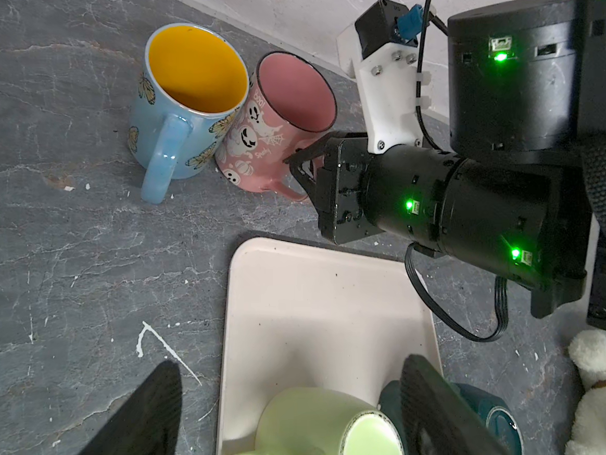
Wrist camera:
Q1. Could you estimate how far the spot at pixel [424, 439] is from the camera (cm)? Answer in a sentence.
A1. The spot at pixel [424, 439] has a depth from the camera of 8.1 centimetres.

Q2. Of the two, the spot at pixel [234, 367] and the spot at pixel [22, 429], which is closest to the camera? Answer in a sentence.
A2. Of the spot at pixel [234, 367] and the spot at pixel [22, 429], the shallower in depth is the spot at pixel [22, 429].

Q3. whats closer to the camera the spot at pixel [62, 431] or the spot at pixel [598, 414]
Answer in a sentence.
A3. Of the spot at pixel [62, 431] and the spot at pixel [598, 414], the camera is closer to the spot at pixel [62, 431].

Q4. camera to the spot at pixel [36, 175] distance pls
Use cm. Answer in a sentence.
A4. The distance from the camera to the spot at pixel [36, 175] is 28.7 centimetres.

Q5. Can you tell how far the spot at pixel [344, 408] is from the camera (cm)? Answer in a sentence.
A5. In camera coordinates, the spot at pixel [344, 408] has a depth of 26.9 centimetres.

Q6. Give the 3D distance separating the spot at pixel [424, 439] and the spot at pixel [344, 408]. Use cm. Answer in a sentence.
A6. Measured in 3D, the distance from the spot at pixel [424, 439] to the spot at pixel [344, 408] is 20.3 centimetres.

